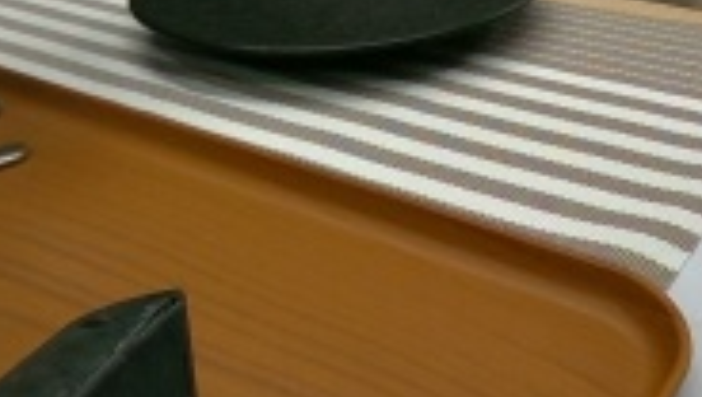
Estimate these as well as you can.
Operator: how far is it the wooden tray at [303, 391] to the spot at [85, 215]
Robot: 12.1 centimetres
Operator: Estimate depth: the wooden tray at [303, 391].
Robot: 20.9 centimetres
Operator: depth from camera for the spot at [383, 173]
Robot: 30.7 centimetres
